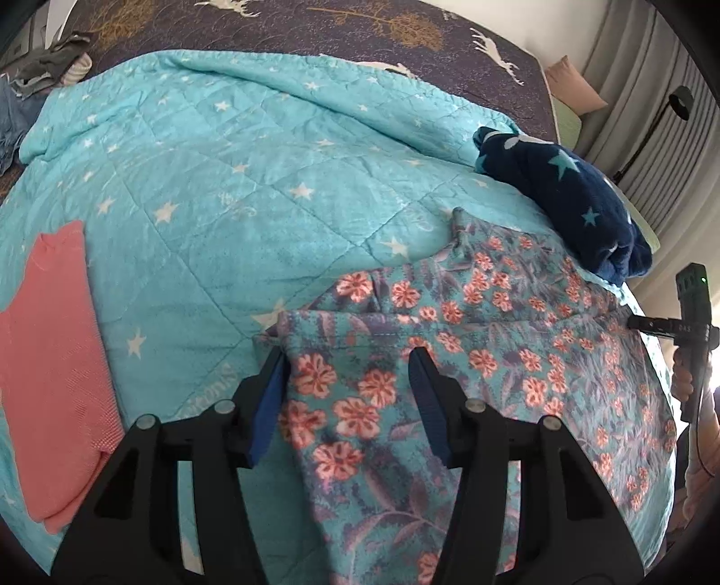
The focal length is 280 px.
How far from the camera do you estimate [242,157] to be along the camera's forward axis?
249 mm

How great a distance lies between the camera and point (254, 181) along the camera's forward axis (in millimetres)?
221

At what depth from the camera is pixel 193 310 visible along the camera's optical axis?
0.150 metres

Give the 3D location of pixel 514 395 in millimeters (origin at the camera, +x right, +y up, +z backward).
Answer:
(92, -62, -125)

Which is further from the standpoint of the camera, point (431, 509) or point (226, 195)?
point (226, 195)

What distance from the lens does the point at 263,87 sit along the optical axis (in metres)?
0.427

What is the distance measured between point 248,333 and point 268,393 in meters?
0.061

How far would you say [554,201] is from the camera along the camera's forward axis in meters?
0.302

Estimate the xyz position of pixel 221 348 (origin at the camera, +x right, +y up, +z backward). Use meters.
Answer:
(-0.068, -0.035, -0.136)

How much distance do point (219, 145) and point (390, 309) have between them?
0.288 m

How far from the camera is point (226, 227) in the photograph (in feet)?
0.613

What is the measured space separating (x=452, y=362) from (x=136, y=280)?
8.66 inches

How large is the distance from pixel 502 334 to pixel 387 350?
8.7cm

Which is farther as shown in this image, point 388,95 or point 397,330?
point 388,95

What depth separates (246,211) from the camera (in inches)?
7.74

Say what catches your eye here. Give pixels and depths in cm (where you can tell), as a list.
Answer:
- dark purple cover (314, 27)
- turquoise quilt (234, 179): 22.2 cm
- folded coral-pink garment (49, 360)
- floral garment (450, 360): 13.2 cm

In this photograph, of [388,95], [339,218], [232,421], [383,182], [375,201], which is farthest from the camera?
[388,95]

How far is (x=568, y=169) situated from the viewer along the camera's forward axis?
268 mm
